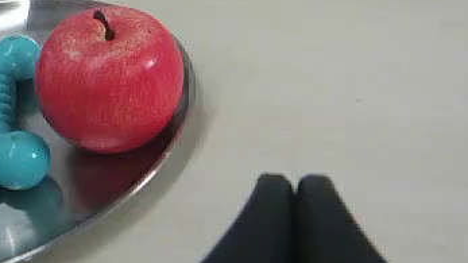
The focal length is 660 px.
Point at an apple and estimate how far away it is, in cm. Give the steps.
Position in the image: (111, 66)
Endpoints: (91, 149), (127, 8)
Span in pixels = sqrt((127 - 91)**2 + (149 - 8)**2) = 146 px
Actual span ~ 8.2 cm
Depth = focal length * actual span / span in pixels = 660 * 8.2 / 146 = 37.1 cm
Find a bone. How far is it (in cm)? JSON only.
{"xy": [0, 157], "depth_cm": 34.9}
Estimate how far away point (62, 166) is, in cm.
38.1
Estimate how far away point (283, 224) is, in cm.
9.6
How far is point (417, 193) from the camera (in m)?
0.357
